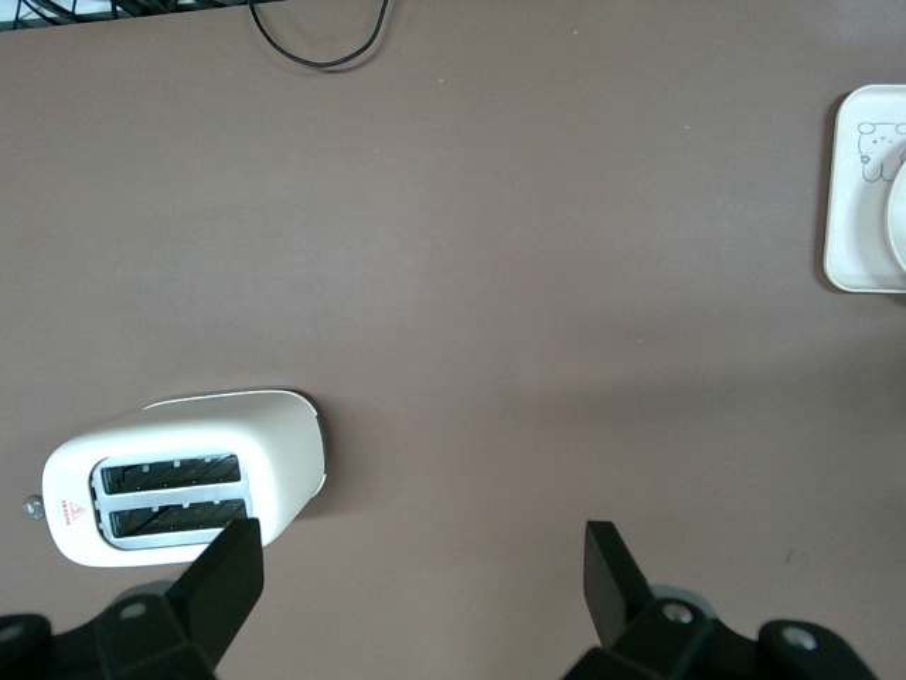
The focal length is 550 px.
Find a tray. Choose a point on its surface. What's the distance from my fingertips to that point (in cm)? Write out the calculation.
Where the fingertips would meet: at (423, 553), depth ≈ 16.4 cm
Tray: at (852, 234), depth ≈ 60.1 cm
Ahead = object depth - fingertip depth = 60.1 - 16.4 = 43.7 cm
Right of the fingertips ≈ 44.7 cm
Down from the fingertips ≈ -18.6 cm
Straight-line distance = sqrt(ahead^2 + right^2 + down^2) = sqrt(43.7^2 + 44.7^2 + (-18.6)^2) = 65.2 cm
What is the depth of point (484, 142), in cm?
60.8
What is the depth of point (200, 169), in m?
0.617
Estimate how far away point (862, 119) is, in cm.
59.2
